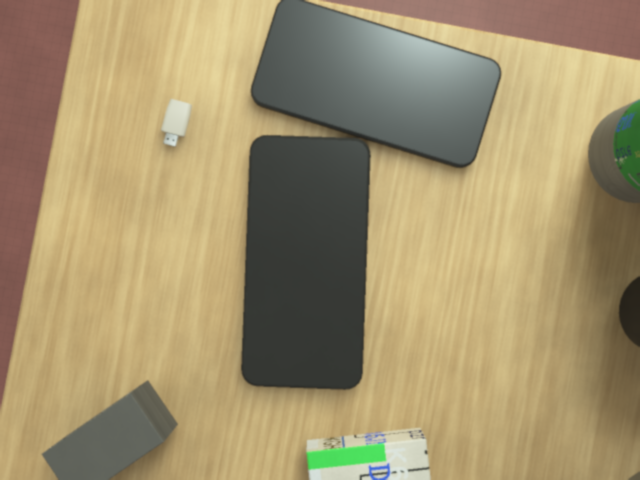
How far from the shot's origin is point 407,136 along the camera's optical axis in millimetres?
453

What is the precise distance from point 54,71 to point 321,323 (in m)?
1.051

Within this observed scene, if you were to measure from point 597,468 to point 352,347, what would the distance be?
0.167m

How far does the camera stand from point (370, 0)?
4.354ft

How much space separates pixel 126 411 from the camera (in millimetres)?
416

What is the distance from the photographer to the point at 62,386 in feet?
1.506

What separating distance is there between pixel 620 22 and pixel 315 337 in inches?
43.90

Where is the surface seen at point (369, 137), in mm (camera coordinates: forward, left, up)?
(453, -30, 62)

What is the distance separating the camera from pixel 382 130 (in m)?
0.453

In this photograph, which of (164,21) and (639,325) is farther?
(164,21)

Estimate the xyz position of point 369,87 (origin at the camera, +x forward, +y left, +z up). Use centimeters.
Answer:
(45.3, -3.0, 9.2)

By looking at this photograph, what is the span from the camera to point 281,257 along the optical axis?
1.482 ft

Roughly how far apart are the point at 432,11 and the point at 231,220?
98.3 cm

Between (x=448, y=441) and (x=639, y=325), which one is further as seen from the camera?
(x=448, y=441)

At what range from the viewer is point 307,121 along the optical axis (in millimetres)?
459

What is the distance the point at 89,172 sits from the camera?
1.511 ft
